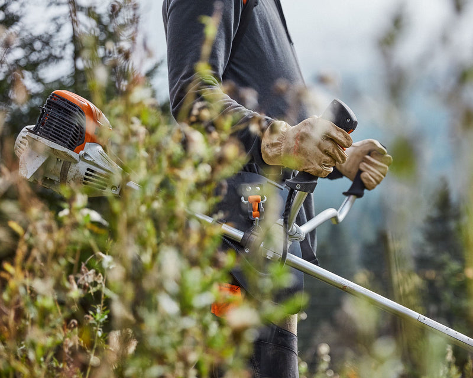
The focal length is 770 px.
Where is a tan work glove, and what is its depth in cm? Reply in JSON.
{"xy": [305, 145], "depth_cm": 135.2}
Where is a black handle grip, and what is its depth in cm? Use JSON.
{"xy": [336, 119], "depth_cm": 135.4}
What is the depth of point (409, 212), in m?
1.401
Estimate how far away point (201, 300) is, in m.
1.051
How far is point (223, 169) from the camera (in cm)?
127.9
